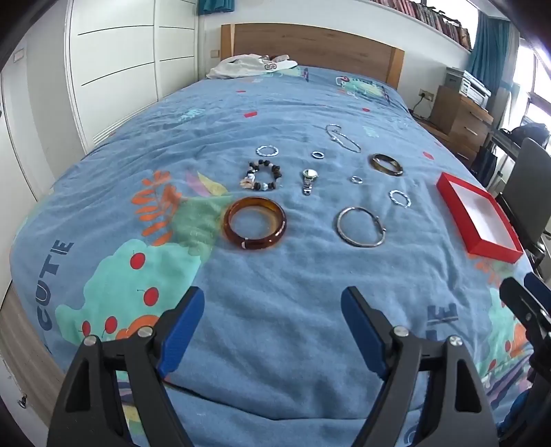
In this image, the depth of pixel (176, 129) is roughly 17.3 in.
In this image, the depth of pixel (404, 316) is roughly 7.3 in.
In this image, the depth of pixel (148, 229) is roughly 9.8 in.
In this image, the depth of pixel (376, 83) is roughly 43.6 in.
In this image, the depth of pixel (428, 205) is roughly 12.0 in.
In this image, the depth of pixel (172, 225) is roughly 10.0 in.
The camera depth at pixel (404, 157) is 17.1 in.
